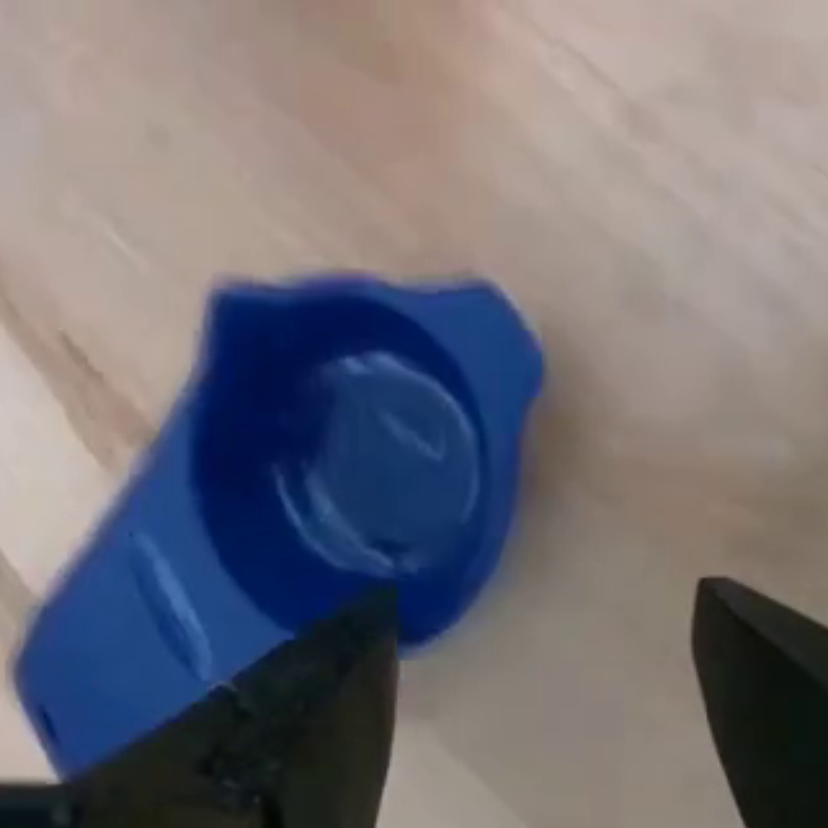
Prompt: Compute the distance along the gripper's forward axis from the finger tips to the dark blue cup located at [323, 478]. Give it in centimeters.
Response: 2.7 cm

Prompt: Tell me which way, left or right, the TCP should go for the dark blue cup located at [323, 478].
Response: left

